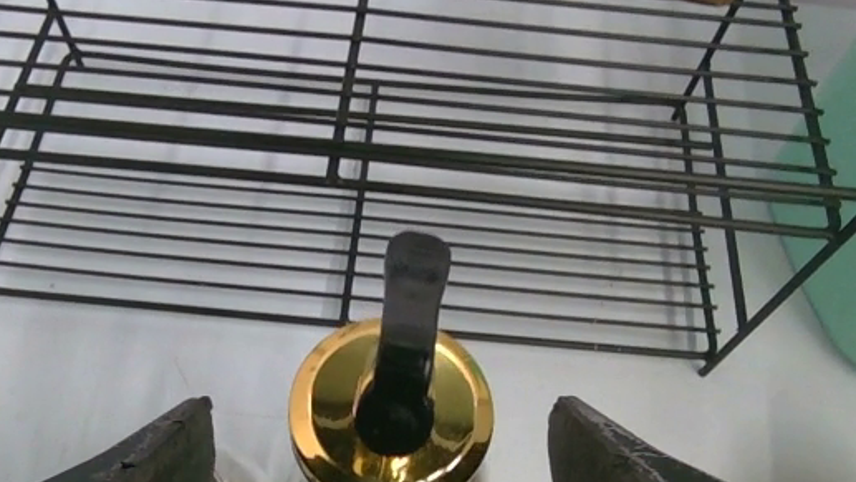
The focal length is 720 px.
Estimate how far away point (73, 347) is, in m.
0.407
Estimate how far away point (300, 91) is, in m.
0.477
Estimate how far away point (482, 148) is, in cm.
48.1
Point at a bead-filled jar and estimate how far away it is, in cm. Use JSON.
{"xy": [389, 393], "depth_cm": 9.6}
